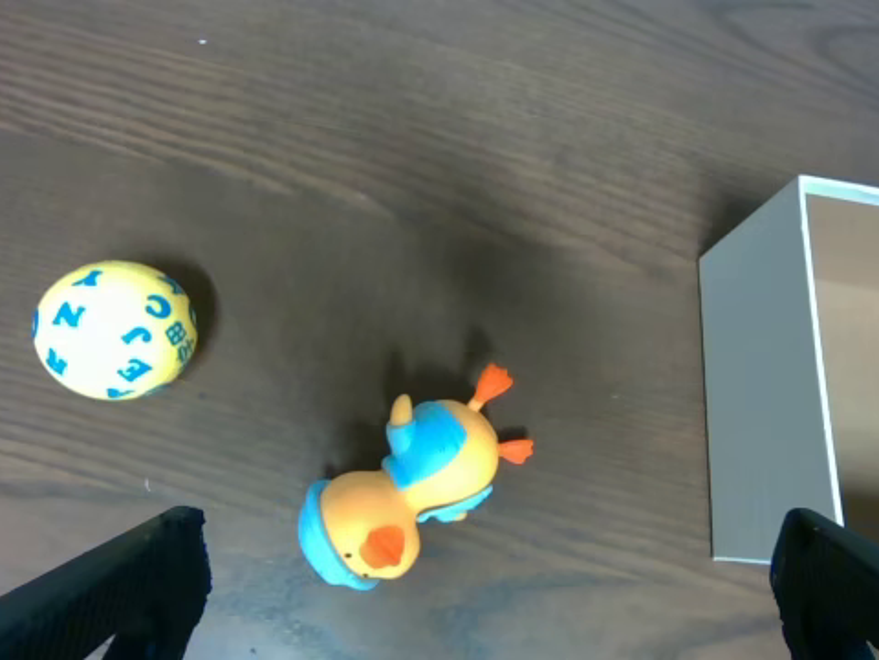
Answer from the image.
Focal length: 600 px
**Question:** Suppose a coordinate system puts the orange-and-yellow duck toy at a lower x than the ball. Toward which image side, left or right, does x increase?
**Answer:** Left.

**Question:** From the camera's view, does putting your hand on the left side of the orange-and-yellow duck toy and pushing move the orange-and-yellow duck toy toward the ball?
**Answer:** No.

